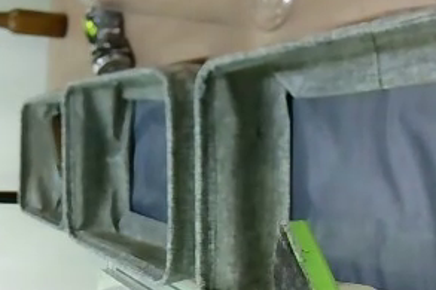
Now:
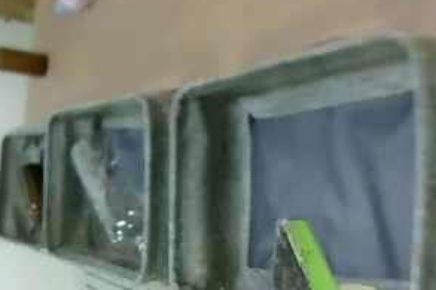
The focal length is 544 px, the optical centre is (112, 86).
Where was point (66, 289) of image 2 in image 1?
hidden
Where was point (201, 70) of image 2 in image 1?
[231, 36]
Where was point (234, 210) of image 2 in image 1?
[270, 202]
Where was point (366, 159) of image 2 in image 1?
[426, 155]
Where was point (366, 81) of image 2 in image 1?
[427, 59]
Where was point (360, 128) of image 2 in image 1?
[420, 117]
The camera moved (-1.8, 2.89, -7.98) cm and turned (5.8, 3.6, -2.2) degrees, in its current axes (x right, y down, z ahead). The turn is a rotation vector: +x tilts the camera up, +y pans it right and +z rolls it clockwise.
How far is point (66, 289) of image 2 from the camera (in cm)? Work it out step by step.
Same point in image 1: hidden, so can't triangulate
Estimated depth ~ 167.8 cm
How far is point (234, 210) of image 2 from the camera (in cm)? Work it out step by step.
Same point in image 1: (270, 202)
Lens distortion: too large to triangulate
Estimated depth ~ 55.2 cm
